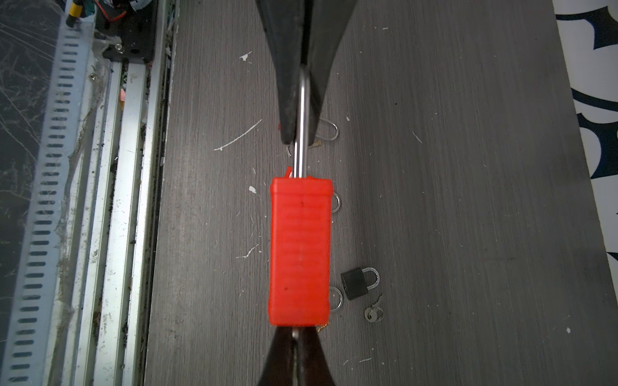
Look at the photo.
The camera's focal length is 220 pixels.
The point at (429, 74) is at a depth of 0.37m.
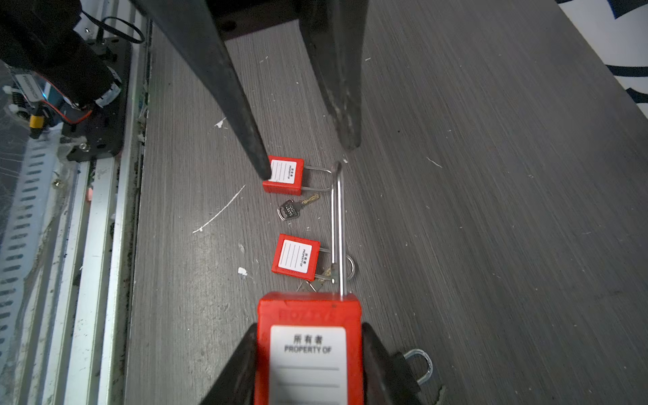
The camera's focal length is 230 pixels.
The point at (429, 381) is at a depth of 0.22m.
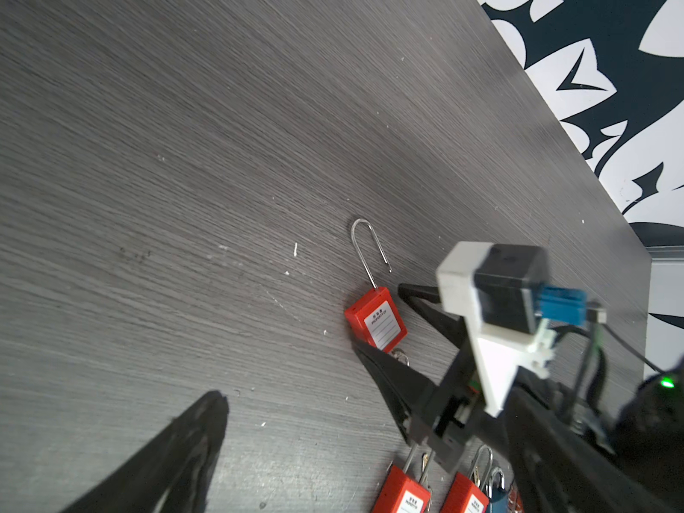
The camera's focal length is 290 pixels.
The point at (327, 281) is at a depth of 0.24m.
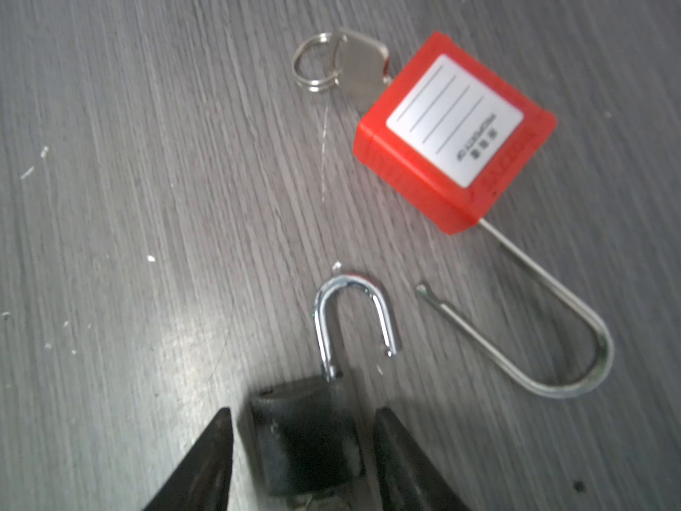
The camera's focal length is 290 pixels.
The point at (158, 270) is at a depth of 0.10m.
